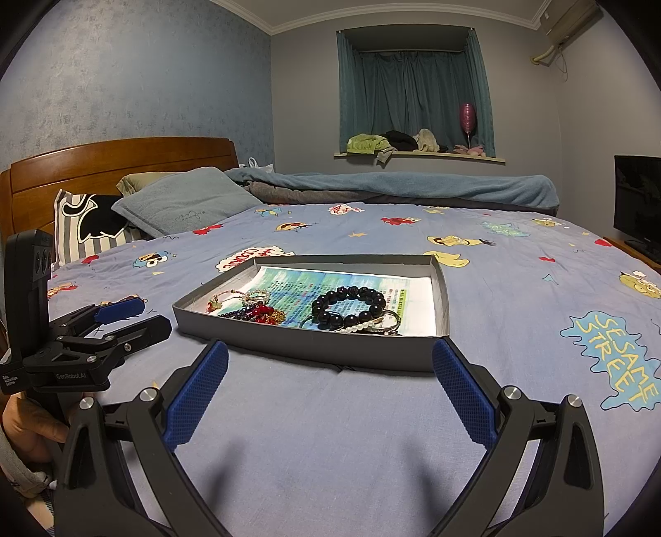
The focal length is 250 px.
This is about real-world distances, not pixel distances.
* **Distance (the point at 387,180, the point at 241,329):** 112 cm
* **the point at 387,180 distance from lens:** 115 cm
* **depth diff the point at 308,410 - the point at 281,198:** -115 cm
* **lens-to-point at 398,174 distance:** 115 cm
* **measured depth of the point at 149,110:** 105 cm
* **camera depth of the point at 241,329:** 22 cm
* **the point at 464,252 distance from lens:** 45 cm
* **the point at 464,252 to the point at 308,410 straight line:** 42 cm
